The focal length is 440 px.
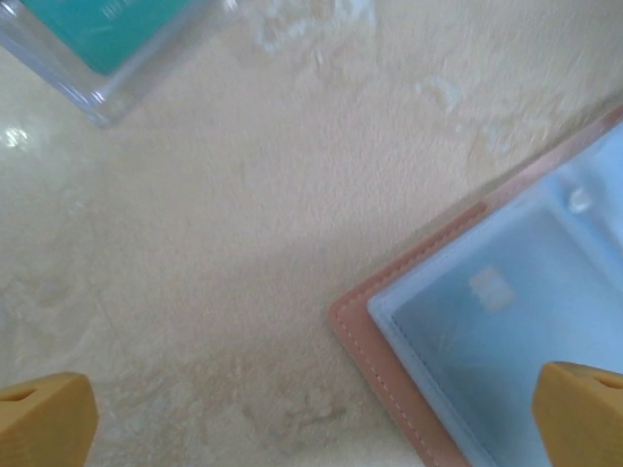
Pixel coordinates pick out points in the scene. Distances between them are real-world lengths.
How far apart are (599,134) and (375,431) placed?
11.2 centimetres

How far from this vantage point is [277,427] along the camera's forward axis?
13.4 centimetres

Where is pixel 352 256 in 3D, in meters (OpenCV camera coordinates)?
(0.013, 0.007, 0.138)

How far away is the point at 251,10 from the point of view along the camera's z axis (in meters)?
0.15

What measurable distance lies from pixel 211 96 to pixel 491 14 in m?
0.10

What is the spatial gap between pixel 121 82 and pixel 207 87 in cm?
2.8

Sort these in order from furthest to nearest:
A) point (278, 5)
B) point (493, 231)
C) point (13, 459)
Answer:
point (278, 5) → point (493, 231) → point (13, 459)

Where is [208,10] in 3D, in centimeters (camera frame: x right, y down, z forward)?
(-3.5, -7.6, 14.8)

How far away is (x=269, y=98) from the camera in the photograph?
5.73 inches

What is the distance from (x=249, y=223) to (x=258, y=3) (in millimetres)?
76

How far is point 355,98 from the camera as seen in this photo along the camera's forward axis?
0.14 m

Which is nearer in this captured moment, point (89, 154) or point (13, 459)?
point (13, 459)

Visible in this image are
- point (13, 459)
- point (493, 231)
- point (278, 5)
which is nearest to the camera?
point (13, 459)

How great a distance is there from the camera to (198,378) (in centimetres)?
13.8

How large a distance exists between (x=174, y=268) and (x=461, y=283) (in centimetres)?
8.8

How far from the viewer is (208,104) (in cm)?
14.7

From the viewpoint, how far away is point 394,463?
130mm

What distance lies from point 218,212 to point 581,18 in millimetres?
131

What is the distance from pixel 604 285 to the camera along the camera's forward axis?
0.12m

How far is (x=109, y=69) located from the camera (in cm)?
14.0

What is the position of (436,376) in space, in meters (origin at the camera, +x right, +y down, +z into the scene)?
(0.034, 0.039, 0.122)
